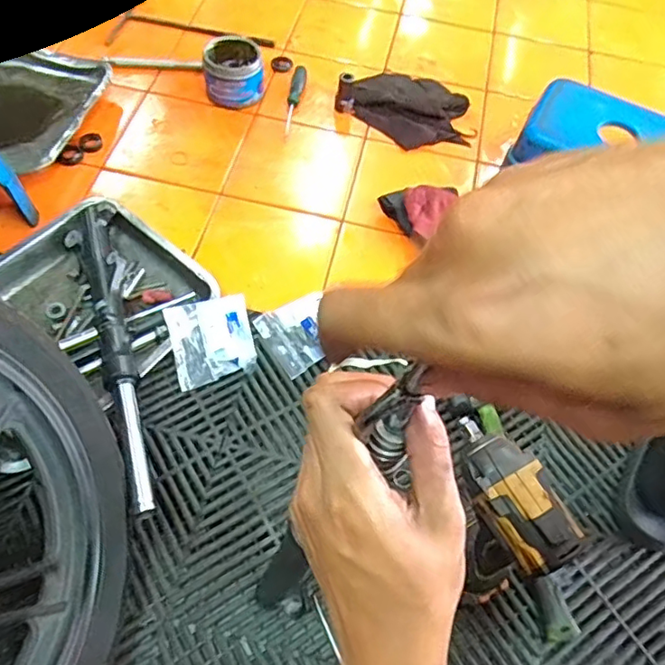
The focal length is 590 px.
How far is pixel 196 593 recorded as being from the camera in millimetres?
639

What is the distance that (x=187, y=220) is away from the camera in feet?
2.94

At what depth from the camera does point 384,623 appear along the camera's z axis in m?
0.25

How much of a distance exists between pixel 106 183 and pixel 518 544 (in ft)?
2.61

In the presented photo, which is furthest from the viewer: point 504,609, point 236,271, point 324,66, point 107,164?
point 324,66

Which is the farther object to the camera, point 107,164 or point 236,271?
point 107,164

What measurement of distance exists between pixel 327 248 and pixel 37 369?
47.0 centimetres

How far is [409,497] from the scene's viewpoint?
0.27 m

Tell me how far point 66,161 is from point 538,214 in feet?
3.07

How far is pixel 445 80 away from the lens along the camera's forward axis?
110.3 cm

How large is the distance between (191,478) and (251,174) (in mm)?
506

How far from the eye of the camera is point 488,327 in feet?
0.46

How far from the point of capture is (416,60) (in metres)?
1.15

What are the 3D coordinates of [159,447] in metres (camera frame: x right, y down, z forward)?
(-0.209, 0.139, 0.709)

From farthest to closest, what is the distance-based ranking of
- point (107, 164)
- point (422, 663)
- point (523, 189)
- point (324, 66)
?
point (324, 66), point (107, 164), point (422, 663), point (523, 189)

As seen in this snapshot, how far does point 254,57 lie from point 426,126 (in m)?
0.32

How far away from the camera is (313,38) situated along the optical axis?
3.781 feet

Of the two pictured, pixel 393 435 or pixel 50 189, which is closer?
pixel 393 435

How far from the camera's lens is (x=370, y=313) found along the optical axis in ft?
0.55

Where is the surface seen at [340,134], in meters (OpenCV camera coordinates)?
(0.013, -0.342, 1.009)

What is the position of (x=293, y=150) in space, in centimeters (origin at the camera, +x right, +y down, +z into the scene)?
(-6.6, -30.7, 98.8)

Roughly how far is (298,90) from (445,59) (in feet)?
1.04

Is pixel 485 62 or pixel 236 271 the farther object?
pixel 485 62
